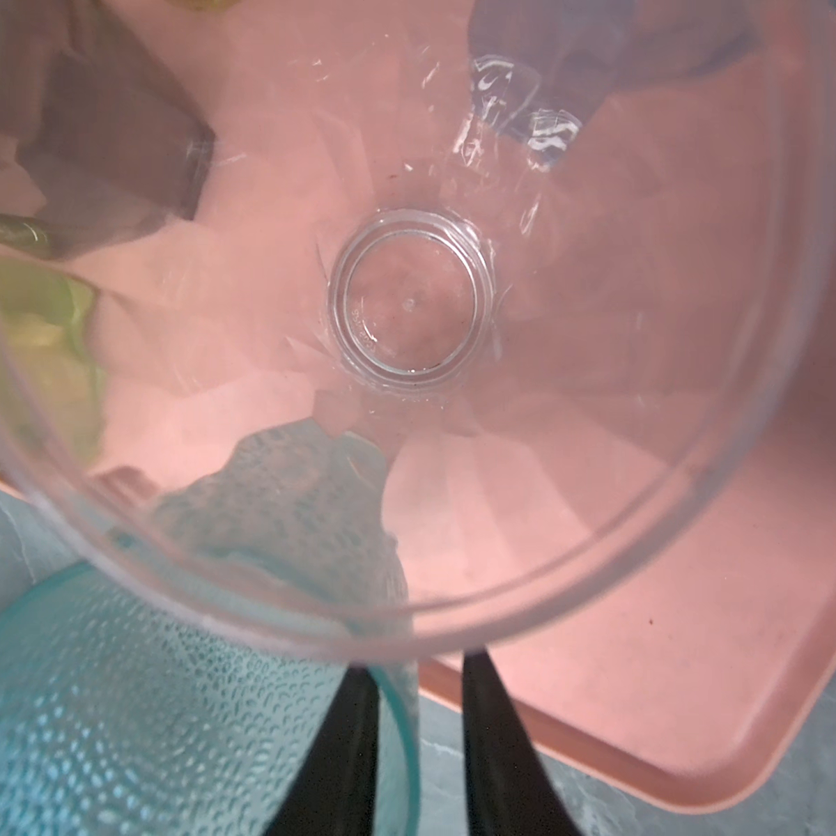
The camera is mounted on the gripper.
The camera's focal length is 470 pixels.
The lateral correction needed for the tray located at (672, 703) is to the right.
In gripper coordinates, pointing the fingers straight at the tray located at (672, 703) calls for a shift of 11 centimetres to the right and 11 centimetres down.
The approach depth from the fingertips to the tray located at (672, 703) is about 6 centimetres.
